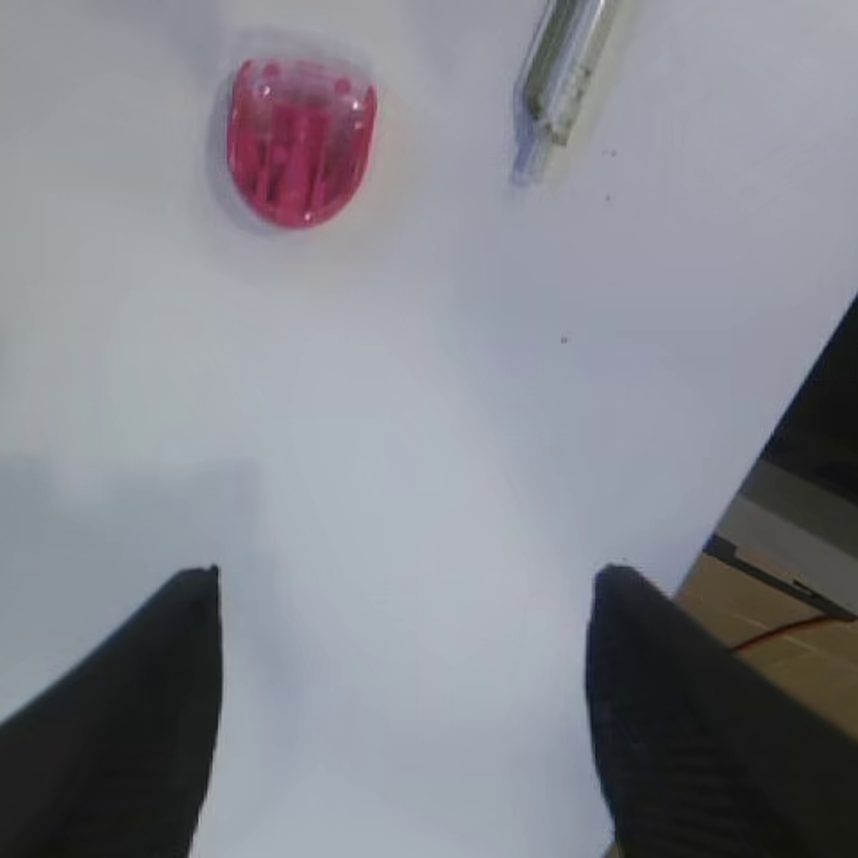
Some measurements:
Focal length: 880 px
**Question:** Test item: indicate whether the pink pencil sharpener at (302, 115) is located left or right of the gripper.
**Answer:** It's left for the pink pencil sharpener at (302, 115).

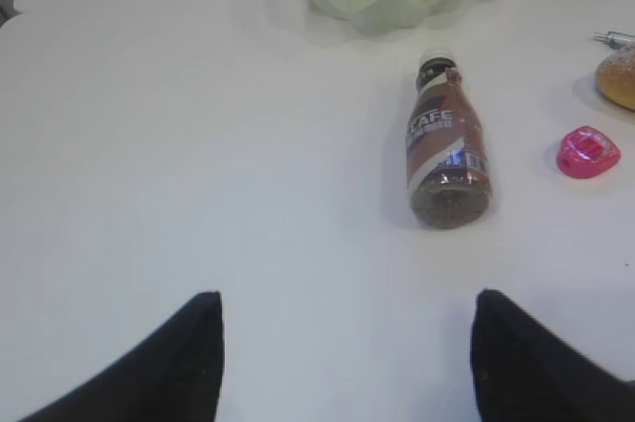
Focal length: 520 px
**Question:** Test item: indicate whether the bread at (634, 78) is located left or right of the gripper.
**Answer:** It's right for the bread at (634, 78).

